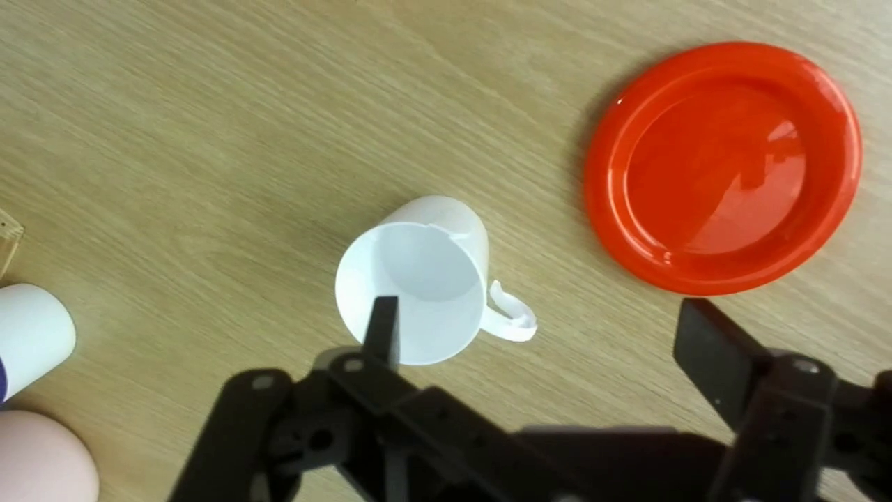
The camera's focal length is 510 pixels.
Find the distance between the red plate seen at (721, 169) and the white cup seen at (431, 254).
~16.8 cm
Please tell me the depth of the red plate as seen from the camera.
~27.5 cm
